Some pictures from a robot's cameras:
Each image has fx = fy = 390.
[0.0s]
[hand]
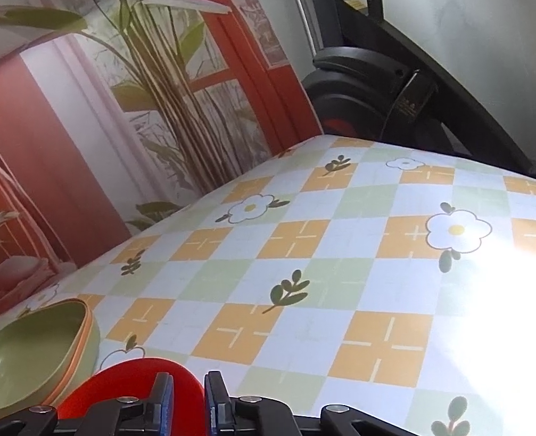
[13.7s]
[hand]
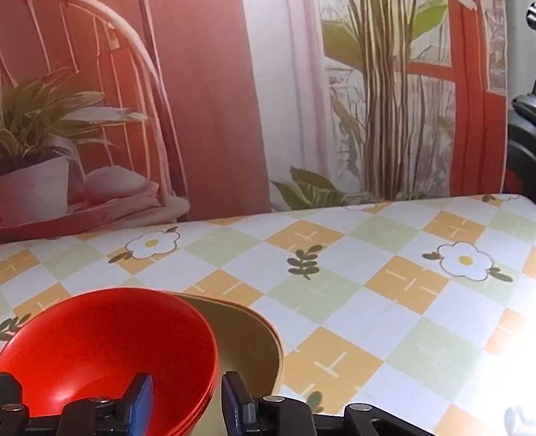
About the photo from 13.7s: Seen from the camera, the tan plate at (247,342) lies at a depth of 0.237 metres.
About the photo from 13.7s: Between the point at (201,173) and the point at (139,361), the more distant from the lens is the point at (201,173).
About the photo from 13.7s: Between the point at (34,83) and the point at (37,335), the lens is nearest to the point at (37,335).
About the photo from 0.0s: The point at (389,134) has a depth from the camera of 0.676 metres.
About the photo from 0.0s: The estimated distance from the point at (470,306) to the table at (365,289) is 0.081 metres.
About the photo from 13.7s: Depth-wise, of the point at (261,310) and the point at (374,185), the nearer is the point at (261,310).
